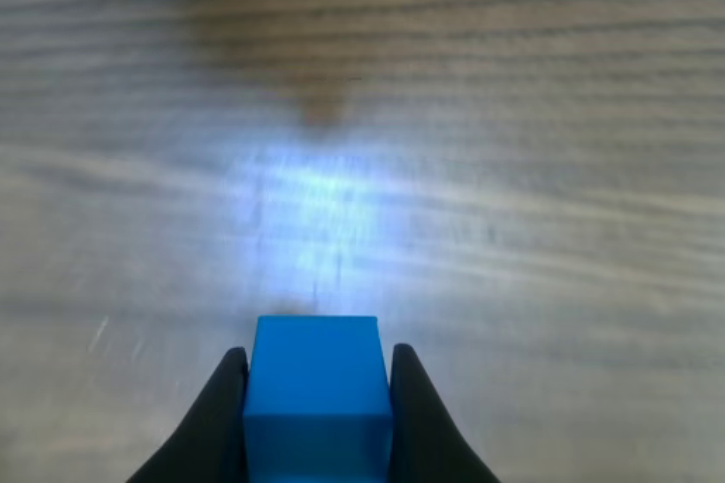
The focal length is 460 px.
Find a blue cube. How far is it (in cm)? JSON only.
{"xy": [318, 410], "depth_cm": 7.4}
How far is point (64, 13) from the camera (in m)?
0.165
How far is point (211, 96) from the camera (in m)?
0.176
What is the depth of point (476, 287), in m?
0.207
